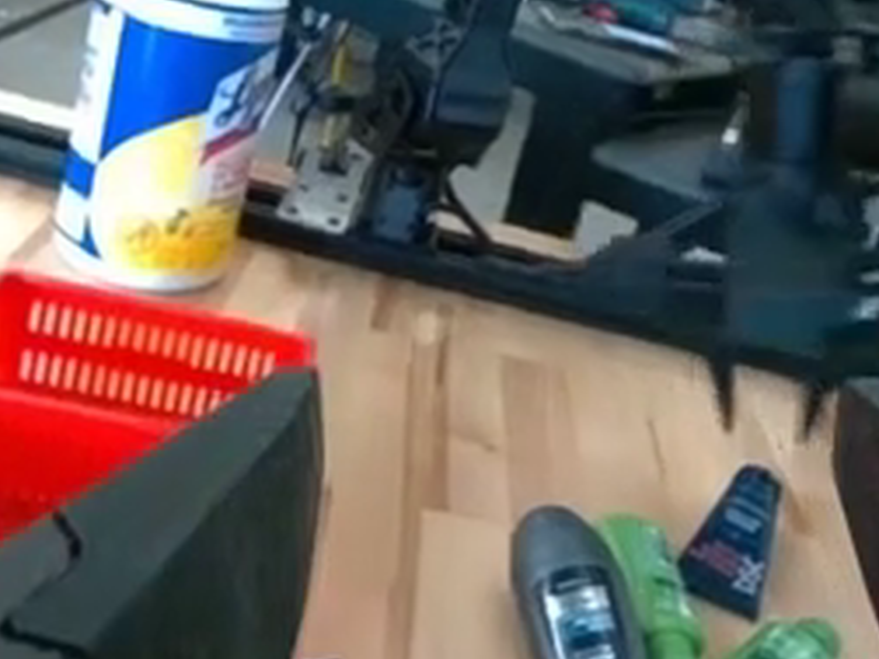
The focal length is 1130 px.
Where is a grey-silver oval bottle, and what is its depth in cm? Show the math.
Pixel: (584, 636)
Edge pixels: (535, 656), (633, 618)
Apparent size = sqrt((633 - 535)^2 + (656 - 618)^2) = 105 px
True size ≈ 4.1 cm
Distance = focal length * true size / apparent size = 1130 * 4.1 / 105 = 44.1 cm
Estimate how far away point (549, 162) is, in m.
0.917
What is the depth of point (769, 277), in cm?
54.7
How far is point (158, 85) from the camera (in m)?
0.598
